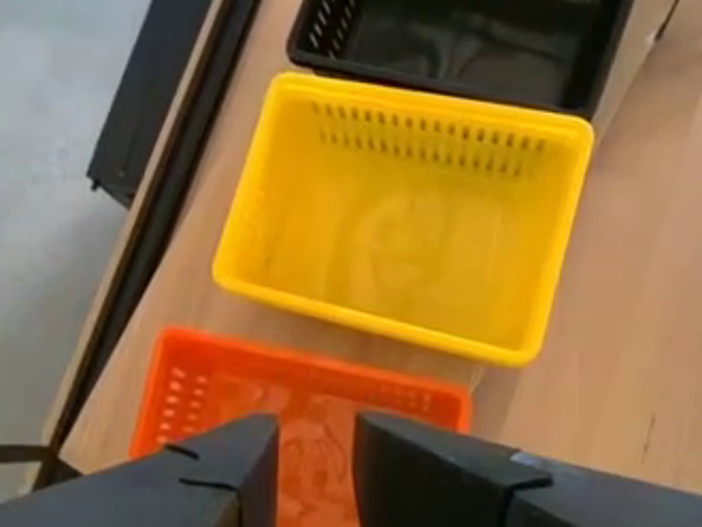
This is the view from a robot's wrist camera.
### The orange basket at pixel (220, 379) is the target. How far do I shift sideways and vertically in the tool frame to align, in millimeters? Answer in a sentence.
In the gripper's own frame, pointing the fingers straight at the orange basket at pixel (220, 379) calls for a shift of 29 mm left and 98 mm down.

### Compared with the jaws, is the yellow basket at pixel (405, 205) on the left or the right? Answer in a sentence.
To center on the yellow basket at pixel (405, 205), the arm must translate right.

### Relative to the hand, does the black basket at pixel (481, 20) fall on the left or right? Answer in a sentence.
With respect to the fingers, the black basket at pixel (481, 20) is located on the right.

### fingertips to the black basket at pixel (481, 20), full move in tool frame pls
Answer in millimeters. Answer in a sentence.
The fingertips will meet the black basket at pixel (481, 20) after a gripper-frame move of 131 mm right, 93 mm up and 372 mm forward.

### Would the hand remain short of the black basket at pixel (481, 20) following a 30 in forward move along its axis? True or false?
False

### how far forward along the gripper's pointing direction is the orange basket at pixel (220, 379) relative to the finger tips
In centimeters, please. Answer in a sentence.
Depth-wise, along the approach, the orange basket at pixel (220, 379) lies in front of the fingers by 25.1 cm.

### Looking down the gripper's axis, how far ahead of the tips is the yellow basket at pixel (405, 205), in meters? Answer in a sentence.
The remaining forward travel before the fingers are even with the yellow basket at pixel (405, 205) is 0.288 m.

